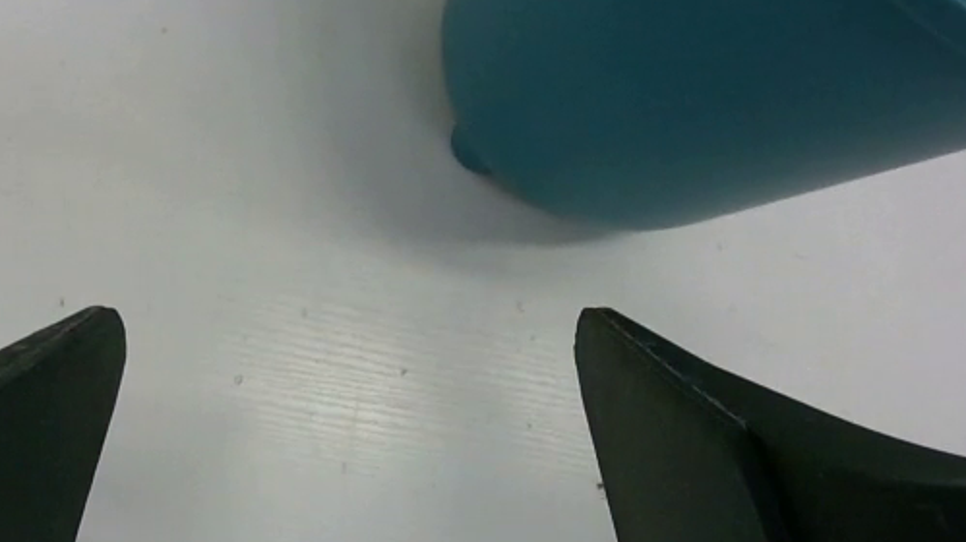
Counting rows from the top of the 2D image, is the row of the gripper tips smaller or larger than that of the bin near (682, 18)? The row number is larger for the gripper tips.
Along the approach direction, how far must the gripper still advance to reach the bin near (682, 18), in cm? 10.9 cm along the approach axis.
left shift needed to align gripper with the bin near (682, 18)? No
